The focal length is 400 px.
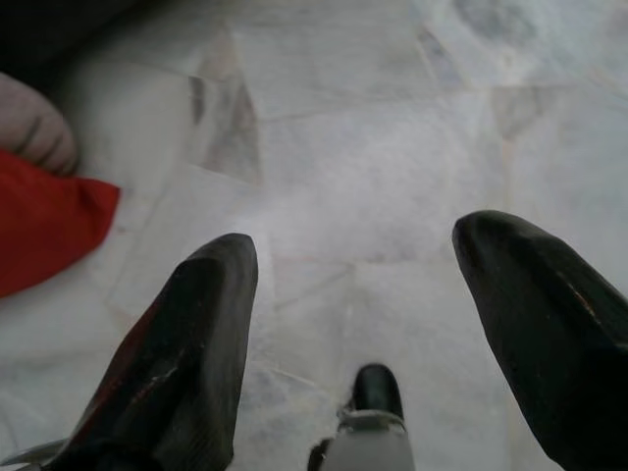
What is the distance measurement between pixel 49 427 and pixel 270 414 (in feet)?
1.47

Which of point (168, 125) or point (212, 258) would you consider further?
point (168, 125)

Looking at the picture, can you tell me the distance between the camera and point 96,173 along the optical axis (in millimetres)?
803

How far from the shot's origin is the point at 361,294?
65.8 centimetres

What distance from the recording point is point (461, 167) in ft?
2.20

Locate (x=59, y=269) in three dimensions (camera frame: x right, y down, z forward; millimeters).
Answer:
(-494, 77, 766)

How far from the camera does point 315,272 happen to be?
0.67 m

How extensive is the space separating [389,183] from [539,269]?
2.055 feet

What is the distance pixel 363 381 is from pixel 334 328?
0.308 feet

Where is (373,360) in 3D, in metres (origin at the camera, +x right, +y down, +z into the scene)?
(0.096, 0.212, 0.640)

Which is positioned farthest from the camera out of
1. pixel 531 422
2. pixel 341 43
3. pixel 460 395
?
pixel 341 43

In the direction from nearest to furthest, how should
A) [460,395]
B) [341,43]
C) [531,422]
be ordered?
1. [531,422]
2. [460,395]
3. [341,43]

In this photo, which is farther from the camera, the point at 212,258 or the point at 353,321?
the point at 353,321

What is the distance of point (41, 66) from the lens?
780 millimetres

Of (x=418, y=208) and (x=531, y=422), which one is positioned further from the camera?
(x=418, y=208)

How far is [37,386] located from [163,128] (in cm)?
56.2

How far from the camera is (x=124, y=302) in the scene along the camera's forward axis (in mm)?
737

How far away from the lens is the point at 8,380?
30.84 inches

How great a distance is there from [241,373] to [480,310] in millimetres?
57

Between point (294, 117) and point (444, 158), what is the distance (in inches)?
11.09

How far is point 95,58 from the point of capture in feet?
2.76

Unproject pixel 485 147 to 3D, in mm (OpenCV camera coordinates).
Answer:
(292, -139, 673)

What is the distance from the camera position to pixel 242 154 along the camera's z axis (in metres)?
0.74
